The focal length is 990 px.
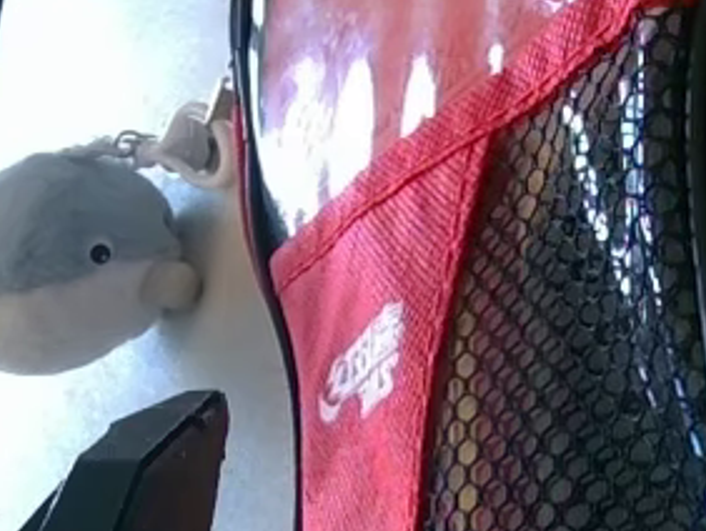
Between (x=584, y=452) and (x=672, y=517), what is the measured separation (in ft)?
0.05

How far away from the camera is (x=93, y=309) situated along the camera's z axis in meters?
0.28

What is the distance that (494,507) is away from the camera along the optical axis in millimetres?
129

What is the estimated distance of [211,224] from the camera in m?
0.29

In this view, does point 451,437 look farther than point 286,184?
No

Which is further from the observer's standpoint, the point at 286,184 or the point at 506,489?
the point at 286,184

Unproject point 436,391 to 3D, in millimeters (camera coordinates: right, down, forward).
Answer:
(12, 19, 145)

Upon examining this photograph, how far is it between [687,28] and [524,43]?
0.04 m

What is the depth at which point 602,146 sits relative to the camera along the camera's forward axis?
0.13m

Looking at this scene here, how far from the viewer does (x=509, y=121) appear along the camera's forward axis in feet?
0.49

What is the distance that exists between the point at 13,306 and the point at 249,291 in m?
0.07

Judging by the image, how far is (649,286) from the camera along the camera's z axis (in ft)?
0.38

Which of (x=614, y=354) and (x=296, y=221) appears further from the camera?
(x=296, y=221)

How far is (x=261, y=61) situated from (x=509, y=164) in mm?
116

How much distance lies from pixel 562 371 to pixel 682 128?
34mm

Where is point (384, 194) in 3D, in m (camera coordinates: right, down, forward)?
(0.006, -0.012, 0.175)

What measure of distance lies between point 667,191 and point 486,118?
0.145 feet

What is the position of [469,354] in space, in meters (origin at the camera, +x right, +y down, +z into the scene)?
(0.017, 0.013, 0.142)

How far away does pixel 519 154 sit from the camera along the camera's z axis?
0.475 feet

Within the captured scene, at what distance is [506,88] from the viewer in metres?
0.15

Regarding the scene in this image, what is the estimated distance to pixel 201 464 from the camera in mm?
108

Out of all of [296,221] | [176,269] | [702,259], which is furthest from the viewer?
[176,269]

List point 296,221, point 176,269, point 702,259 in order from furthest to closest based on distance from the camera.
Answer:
point 176,269, point 296,221, point 702,259
